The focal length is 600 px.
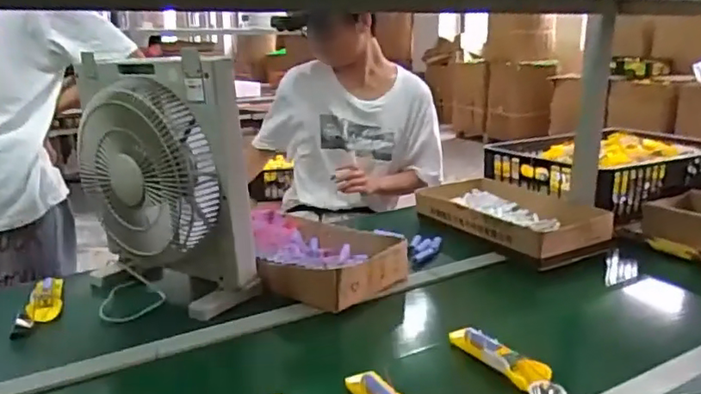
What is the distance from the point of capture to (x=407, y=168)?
5.416 feet

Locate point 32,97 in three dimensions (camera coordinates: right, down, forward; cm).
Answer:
(-68.0, -21.2, 127.9)

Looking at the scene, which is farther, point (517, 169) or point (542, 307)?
point (517, 169)

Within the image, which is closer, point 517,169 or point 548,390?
point 548,390

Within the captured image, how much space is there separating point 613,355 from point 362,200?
717 mm

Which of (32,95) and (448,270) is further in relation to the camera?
(32,95)

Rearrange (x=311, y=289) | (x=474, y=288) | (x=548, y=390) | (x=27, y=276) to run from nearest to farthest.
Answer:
(x=548, y=390)
(x=311, y=289)
(x=474, y=288)
(x=27, y=276)

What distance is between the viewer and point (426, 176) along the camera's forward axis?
1671 mm

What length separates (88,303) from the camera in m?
1.036

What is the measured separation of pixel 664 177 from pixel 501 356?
822 millimetres

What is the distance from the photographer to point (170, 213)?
0.990 meters

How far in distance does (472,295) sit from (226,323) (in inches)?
21.28

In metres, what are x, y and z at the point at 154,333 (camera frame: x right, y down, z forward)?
(-0.365, 0.254, 1.115)

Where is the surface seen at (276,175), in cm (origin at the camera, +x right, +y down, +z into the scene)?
(-29.2, -8.3, 234.8)

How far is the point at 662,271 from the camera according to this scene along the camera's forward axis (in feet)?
4.148

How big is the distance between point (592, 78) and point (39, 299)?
3.595ft

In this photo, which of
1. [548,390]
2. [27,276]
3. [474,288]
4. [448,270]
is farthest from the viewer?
[27,276]

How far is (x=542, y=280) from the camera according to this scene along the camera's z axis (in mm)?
1263

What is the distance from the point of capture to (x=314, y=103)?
1.537 m

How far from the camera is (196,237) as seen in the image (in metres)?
0.988

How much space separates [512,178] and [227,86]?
84.1cm

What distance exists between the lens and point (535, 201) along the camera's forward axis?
4.610 ft

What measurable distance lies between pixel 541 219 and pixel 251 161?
81.1cm
